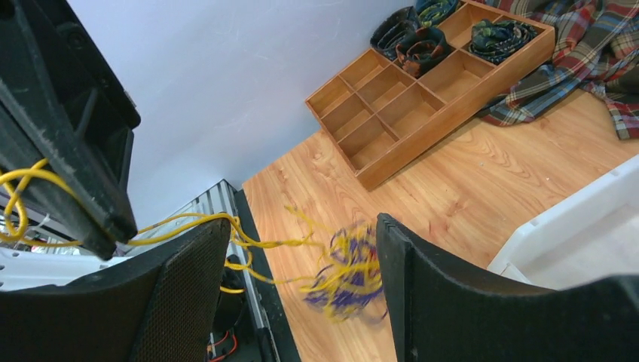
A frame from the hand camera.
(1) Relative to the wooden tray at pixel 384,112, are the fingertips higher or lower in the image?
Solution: The fingertips are lower in the image.
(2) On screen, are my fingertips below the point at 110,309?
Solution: No.
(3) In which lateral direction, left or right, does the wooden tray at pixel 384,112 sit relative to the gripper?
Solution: Right.
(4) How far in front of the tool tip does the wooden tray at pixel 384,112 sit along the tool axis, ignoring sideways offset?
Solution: Still 0.36 meters.
